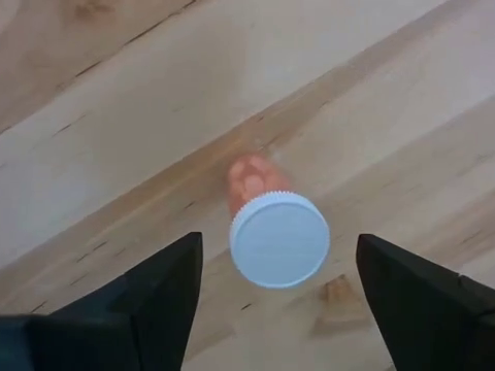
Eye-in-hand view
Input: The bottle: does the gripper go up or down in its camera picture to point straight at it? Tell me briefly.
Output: To point right at the bottle, the image-frame shift for the gripper is up.
